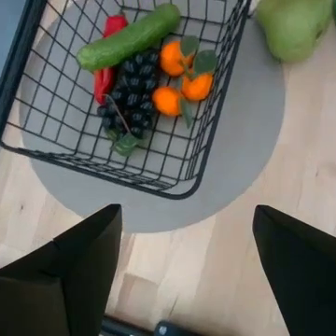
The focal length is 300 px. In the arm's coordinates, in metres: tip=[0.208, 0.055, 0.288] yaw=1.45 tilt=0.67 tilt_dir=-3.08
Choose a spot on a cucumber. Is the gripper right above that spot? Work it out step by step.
Cucumber: pixel (129, 35)
Where the gripper would land: (199, 255)
Offset right in the image ≈ -0.076 m
Offset up in the image ≈ 0.267 m
Image right, in the arm's axes = (cos(yaw), sin(yaw)) = (cos(1.45), sin(1.45)) = (0.121, 0.993)
Image up, in the arm's axes = (-sin(yaw), cos(yaw)) = (-0.993, 0.121)
Move = offset right * image right + offset up * image up = -0.076 * (0.121, 0.993) + 0.267 * (-0.993, 0.121) = (-0.274, -0.043) m
Target = tip + move = (0.208, 0.055) + (-0.274, -0.043) = (-0.066, 0.012) m
Distance to move = sqrt((-0.274)^2 + (-0.043)^2) = 0.277 m
Lined up (within 0.02 m)? 0.277 >= 0.02, so no
